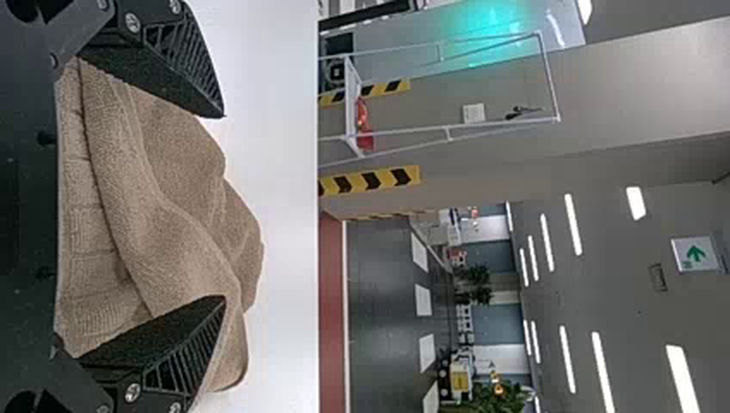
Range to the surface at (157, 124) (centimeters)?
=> It's 31 centimeters away.
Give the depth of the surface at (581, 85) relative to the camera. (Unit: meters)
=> Depth: 2.14 meters.
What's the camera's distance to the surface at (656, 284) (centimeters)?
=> The camera is 343 centimeters from the surface at (656, 284).
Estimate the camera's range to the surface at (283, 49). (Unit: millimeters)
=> Roughly 626 millimeters from the viewpoint.
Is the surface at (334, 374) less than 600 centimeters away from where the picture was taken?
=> Yes.
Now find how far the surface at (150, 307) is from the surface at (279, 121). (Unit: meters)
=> Looks like 0.38 meters.
